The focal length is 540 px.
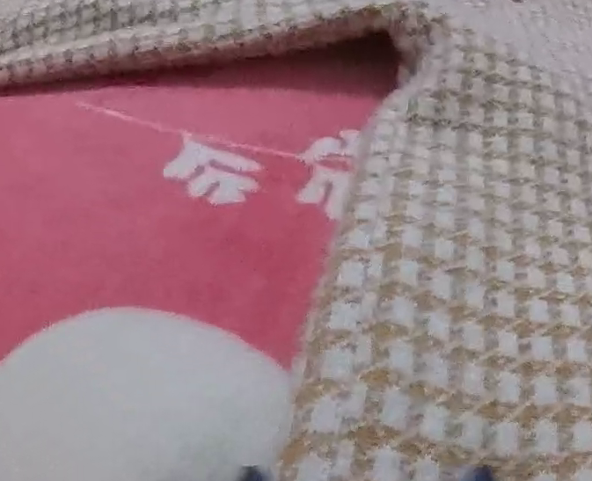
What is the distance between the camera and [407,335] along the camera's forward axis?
135 mm

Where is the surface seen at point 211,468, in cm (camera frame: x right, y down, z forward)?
(-2.1, 5.2, 11.8)

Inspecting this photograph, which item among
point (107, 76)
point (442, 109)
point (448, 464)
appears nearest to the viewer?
point (448, 464)

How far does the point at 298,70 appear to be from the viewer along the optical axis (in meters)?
0.283

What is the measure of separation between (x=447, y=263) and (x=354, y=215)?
0.112ft

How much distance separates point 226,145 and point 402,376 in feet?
0.442

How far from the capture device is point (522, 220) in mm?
174

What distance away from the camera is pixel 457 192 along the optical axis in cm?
18.2

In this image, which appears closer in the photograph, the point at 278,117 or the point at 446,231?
the point at 446,231

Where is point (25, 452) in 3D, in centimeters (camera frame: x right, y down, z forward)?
(-7.2, 5.1, 11.9)

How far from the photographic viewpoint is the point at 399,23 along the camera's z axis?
10.02 inches

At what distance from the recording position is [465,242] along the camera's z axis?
163 mm

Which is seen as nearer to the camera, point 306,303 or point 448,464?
point 448,464

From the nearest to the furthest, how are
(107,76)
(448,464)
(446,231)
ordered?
1. (448,464)
2. (446,231)
3. (107,76)

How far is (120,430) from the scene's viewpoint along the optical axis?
12.4cm

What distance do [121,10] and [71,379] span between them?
25.2 centimetres

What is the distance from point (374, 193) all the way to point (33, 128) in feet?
0.566

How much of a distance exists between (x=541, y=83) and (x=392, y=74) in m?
0.080

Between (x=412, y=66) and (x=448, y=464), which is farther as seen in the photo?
(x=412, y=66)

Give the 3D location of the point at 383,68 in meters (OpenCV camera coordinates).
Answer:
(0.045, -0.097, 0.287)

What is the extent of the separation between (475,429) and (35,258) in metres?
0.148

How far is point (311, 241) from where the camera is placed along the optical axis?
0.178m

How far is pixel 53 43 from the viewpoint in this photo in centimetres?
30.0
